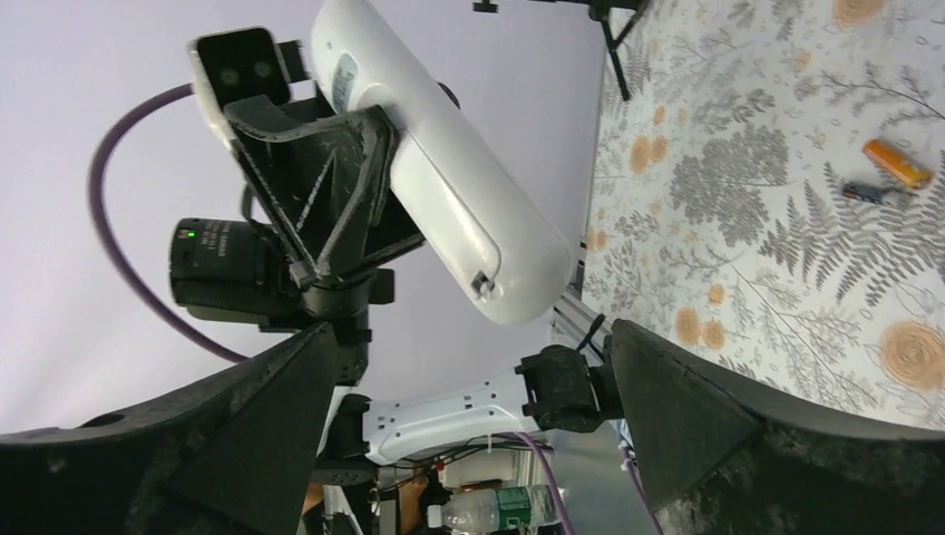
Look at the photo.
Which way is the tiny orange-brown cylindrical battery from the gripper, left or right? right
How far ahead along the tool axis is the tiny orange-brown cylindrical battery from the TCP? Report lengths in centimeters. roughly 16.8 cm
